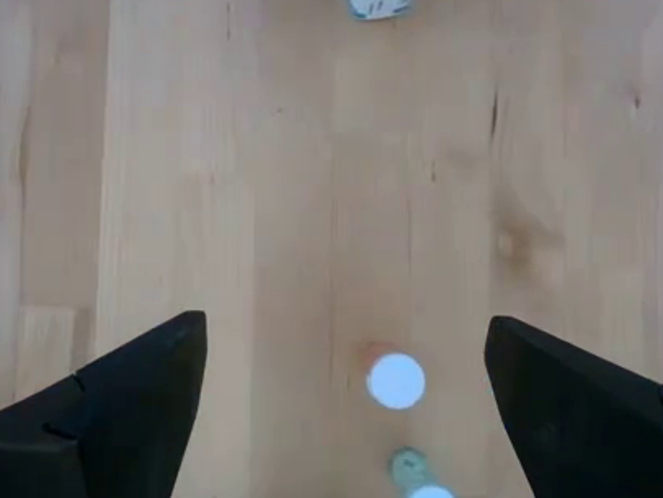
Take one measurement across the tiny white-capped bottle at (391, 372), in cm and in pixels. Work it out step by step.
Physical span ≈ 2.6 cm
Endpoints: (375, 399), (404, 353)
Apparent span = sqrt((404 - 375)^2 + (399 - 353)^2) = 54 px
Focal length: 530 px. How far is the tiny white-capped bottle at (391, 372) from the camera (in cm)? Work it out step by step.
Depth = focal length * physical span / apparent span = 530 * 2.6 / 54 = 25.5 cm
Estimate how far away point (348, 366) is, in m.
0.316
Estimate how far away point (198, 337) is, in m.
0.098
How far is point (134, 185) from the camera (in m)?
0.322
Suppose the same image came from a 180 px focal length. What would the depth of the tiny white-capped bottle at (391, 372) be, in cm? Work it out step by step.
Depth = focal length * physical span / apparent span = 180 * 2.6 / 54 = 8.7 cm
